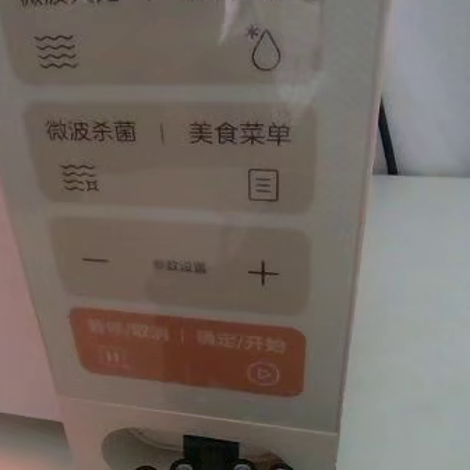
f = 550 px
Prompt: Give me a length estimate for the orange-red key at 186,354. A rough figure will do. Use a full sentence.
Response: The longest visible dimension of the orange-red key at 186,354 is 6cm.

Prompt: Compare the depth of the button at 134,445 and the orange-red key at 186,354. Which is farther? Use a full sentence.
Response: Between the orange-red key at 186,354 and the button at 134,445, the one that lies farther from the camera is the button.

